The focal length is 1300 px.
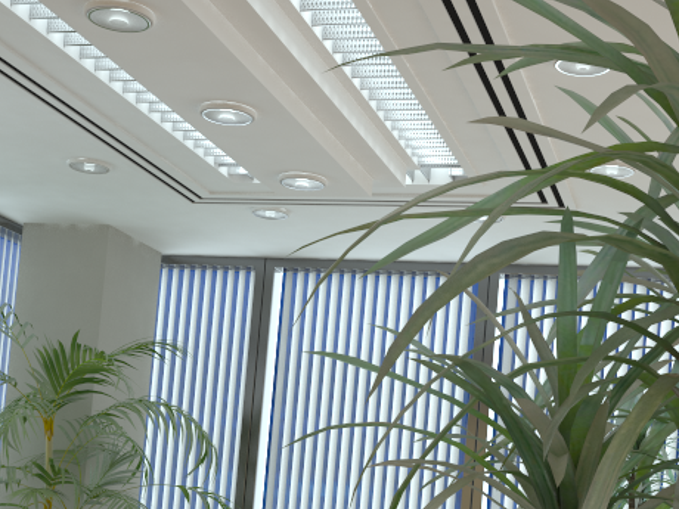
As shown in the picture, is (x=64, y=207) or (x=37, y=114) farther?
(x=64, y=207)

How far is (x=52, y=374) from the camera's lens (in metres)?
7.35

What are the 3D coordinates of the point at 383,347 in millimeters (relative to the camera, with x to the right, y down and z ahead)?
(287, 614, 8590)

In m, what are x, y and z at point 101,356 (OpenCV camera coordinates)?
(-1.25, 0.53, 6.83)

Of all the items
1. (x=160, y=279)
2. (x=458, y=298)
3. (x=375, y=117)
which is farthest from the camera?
(x=160, y=279)

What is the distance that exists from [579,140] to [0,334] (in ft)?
25.1

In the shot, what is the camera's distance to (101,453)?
8.10 m

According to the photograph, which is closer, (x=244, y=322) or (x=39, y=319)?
(x=39, y=319)

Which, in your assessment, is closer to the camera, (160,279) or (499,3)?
(499,3)

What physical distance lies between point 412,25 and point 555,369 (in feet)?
11.2

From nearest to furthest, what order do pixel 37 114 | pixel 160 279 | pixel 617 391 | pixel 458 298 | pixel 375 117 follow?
1. pixel 617 391
2. pixel 375 117
3. pixel 37 114
4. pixel 458 298
5. pixel 160 279

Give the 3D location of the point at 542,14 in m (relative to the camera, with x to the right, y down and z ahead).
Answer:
(0.18, -0.21, 1.19)

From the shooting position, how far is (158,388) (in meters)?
8.97

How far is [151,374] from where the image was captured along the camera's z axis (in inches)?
355

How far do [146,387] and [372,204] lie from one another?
2501mm

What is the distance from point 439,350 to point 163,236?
1.91 meters

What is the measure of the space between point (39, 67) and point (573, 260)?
4500mm

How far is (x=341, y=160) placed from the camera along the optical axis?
577 centimetres

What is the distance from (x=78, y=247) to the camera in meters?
8.24

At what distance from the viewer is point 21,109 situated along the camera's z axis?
19.8 ft

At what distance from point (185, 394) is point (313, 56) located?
14.3 feet

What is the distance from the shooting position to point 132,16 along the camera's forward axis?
4.22 metres

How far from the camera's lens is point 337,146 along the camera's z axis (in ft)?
18.7
